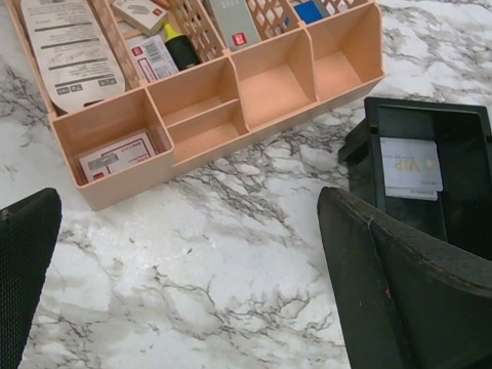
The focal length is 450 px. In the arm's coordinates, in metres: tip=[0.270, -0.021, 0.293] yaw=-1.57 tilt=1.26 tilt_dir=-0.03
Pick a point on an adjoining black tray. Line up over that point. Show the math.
Adjoining black tray: at (464, 218)
Where the gripper would land: (171, 276)
Gap right in the image ≈ 0.277 m
Gap up in the image ≈ 0.049 m
Image right, in the arm's axes = (cos(yaw), sin(yaw)) = (cos(-1.57), sin(-1.57)) = (0.001, -1.000)
Image up, in the arm's axes = (-sin(yaw), cos(yaw)) = (1.000, 0.001)
Move = gap right × image right + gap up × image up = 0.277 × (0.001, -1.000) + 0.049 × (1.000, 0.001) = (0.049, -0.277) m
New position = tip + move = (0.270, -0.021) + (0.049, -0.277) = (0.319, -0.298) m
Distance to move = √(0.049² + (-0.277)²) = 0.281 m
Lined up before moving (within 0.02 m)? 0.281 ≥ 0.02, so no
